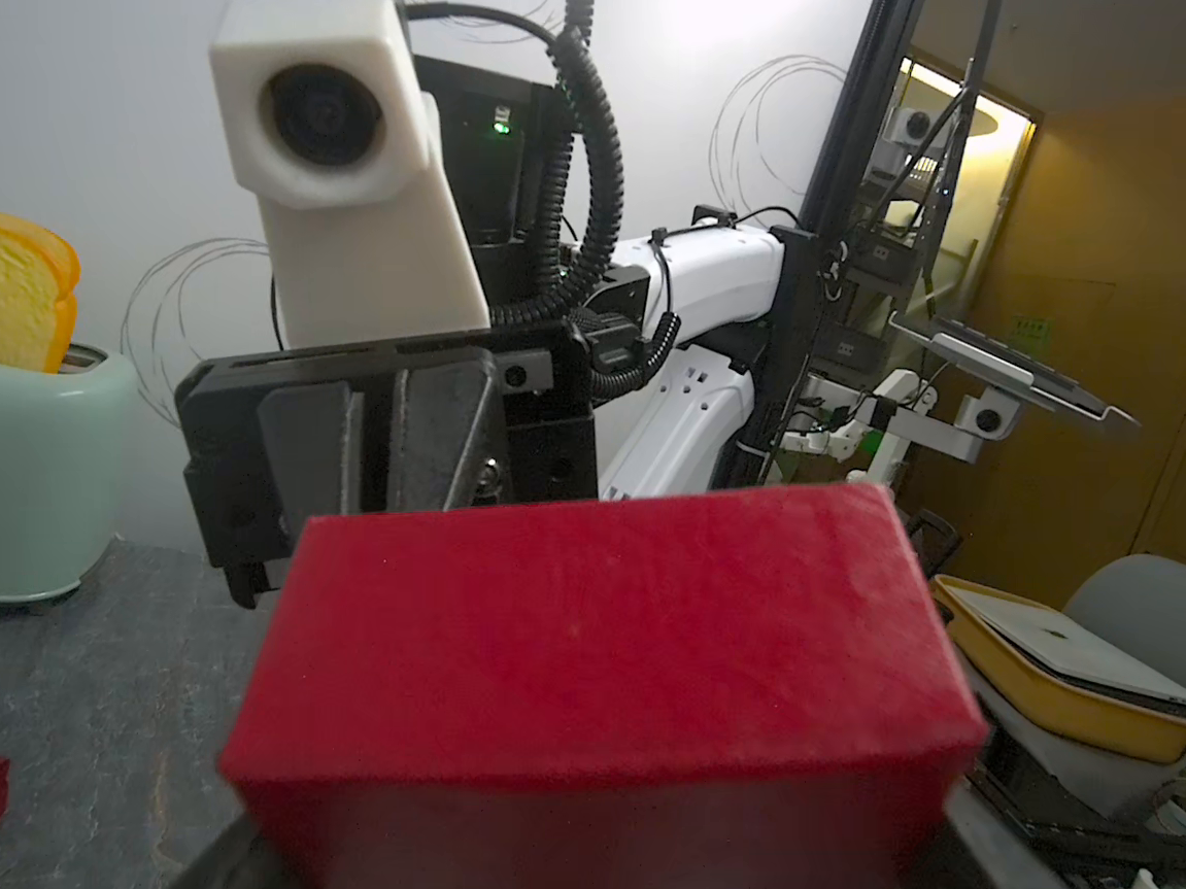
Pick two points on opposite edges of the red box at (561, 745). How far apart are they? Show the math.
Actual size ≈ 7.3 cm
Edges: (221, 767), (980, 719)
Size in pixels = √((980 - 221)² + (767 - 719)²) = 761 px
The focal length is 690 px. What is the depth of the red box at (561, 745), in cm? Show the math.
Distance = focal length × actual size / size in pixels = 690 × 7.3 / 761 = 6.6 cm
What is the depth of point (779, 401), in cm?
53.1
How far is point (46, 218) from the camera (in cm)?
59.8
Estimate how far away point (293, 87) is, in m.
0.13
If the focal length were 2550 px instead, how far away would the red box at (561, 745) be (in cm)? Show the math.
Distance = focal length × actual size / size in pixels = 2550 × 7.3 / 761 = 24.5 cm
